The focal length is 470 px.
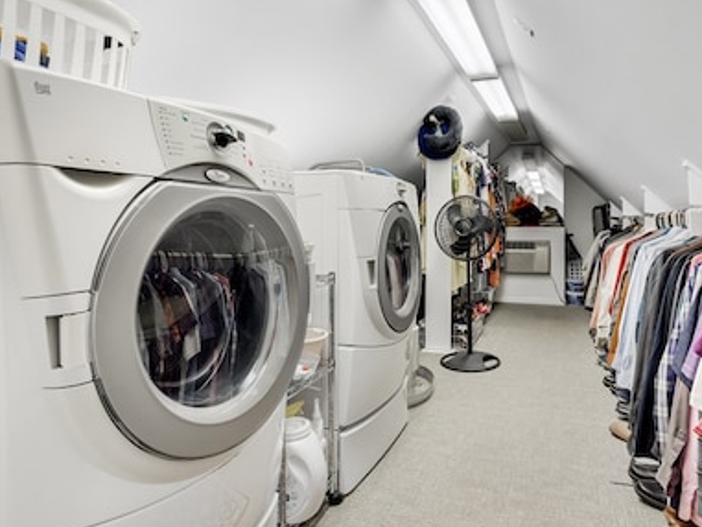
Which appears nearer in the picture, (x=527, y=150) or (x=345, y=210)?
(x=345, y=210)

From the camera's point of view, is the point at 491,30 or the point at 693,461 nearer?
the point at 693,461

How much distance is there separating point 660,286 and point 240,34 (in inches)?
68.1

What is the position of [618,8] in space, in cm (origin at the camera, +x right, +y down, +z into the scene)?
(85, -81, 134)

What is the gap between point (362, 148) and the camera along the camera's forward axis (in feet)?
10.9

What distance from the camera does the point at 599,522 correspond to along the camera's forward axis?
163 cm

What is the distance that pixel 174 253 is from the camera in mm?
1102

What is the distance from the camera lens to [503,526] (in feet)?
5.47

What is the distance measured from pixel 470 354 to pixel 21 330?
3.14m

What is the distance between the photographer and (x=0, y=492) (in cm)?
80

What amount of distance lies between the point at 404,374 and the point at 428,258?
5.17 feet

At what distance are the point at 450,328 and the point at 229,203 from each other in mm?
3043

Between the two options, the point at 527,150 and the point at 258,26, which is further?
the point at 527,150

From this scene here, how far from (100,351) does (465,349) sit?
3.34 metres

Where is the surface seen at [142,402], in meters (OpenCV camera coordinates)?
(-0.34, 0.23, 0.89)

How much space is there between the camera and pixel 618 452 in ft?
6.81

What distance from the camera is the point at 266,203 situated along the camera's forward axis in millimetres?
1171

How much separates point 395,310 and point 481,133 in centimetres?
402

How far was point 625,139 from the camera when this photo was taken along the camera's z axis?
2.50 metres

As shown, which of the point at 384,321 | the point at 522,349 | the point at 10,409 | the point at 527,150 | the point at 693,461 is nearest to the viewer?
the point at 10,409

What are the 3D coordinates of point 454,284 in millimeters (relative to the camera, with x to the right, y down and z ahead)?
(892, 170, 3899)

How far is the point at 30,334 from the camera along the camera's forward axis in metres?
0.80

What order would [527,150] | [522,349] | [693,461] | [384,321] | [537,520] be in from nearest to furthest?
[693,461] → [537,520] → [384,321] → [522,349] → [527,150]
